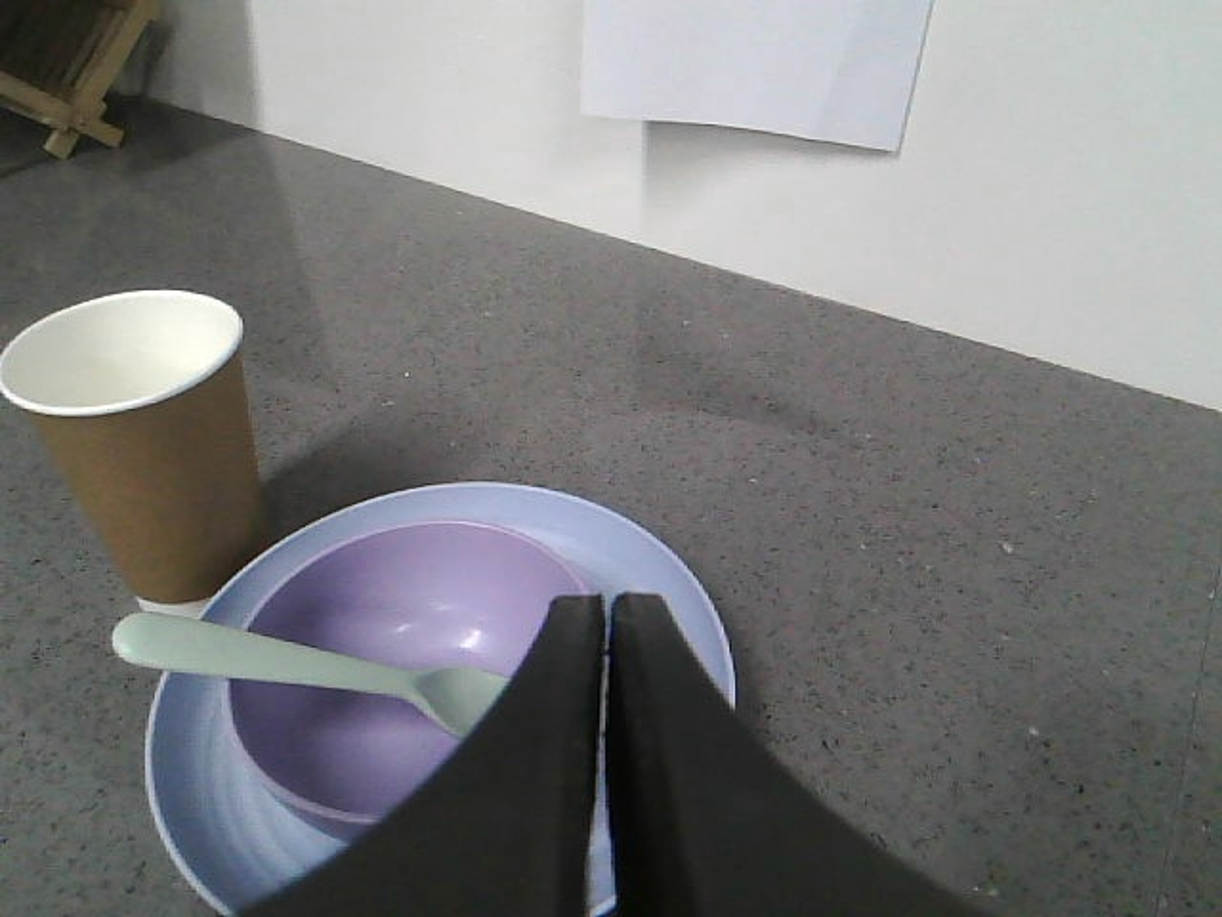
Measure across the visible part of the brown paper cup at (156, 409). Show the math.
Real size: about 13.0 cm
Edge pixels: (86, 301), (251, 554)
Apparent size = sqrt((251 - 86)^2 + (554 - 301)^2) = 302 px
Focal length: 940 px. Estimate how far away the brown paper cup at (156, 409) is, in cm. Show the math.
Distance = focal length * real size / apparent size = 940 * 13.0 / 302 = 40.5 cm
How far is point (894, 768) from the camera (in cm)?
38.2
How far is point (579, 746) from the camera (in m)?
0.082
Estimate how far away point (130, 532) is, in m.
0.394
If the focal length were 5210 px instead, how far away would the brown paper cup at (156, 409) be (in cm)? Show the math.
Distance = focal length * real size / apparent size = 5210 * 13.0 / 302 = 224.3 cm
